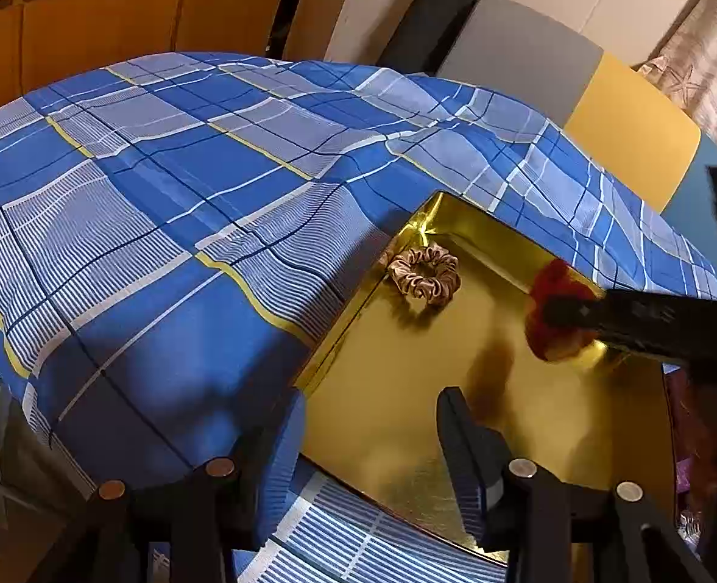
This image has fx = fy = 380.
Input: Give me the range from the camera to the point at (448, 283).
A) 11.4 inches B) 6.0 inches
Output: A) 11.4 inches
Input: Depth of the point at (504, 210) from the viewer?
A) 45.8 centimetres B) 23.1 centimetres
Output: A) 45.8 centimetres
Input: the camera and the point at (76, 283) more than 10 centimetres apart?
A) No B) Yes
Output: B) Yes
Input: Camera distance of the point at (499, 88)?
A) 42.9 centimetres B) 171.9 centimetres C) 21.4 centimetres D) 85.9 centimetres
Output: D) 85.9 centimetres
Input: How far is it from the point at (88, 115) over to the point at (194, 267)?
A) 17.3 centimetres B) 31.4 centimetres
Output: B) 31.4 centimetres
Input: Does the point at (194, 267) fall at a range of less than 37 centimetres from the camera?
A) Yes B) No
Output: A) Yes
